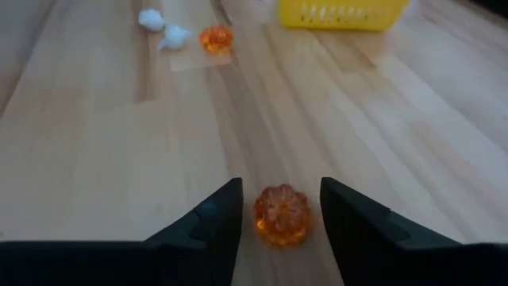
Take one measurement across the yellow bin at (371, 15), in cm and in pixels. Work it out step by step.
Physical size ~ 9.0 cm
Opposite edges: (279, 15), (399, 15)
Size in pixels = 399 - 279 = 120 px
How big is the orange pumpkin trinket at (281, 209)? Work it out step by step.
Physical size ~ 2.5 cm
Opposite edges: (278, 185), (286, 244)
Size in pixels = sqrt((286 - 278)**2 + (244 - 185)**2) = 60 px
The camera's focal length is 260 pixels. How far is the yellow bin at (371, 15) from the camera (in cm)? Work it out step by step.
Distance = focal length * physical size / size in pixels = 260 * 9.0 / 120 = 19.5 cm
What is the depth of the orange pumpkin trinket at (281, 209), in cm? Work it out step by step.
Distance = focal length * physical size / size in pixels = 260 * 2.5 / 60 = 10.8 cm
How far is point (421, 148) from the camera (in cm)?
13.1
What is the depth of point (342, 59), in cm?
18.3
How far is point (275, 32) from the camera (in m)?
0.21
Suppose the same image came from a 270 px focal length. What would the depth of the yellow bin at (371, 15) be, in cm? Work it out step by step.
Distance = focal length * physical size / size in pixels = 270 * 9.0 / 120 = 20.2 cm
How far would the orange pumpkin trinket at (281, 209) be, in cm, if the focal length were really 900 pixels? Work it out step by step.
Distance = focal length * physical size / size in pixels = 900 * 2.5 / 60 = 37.5 cm
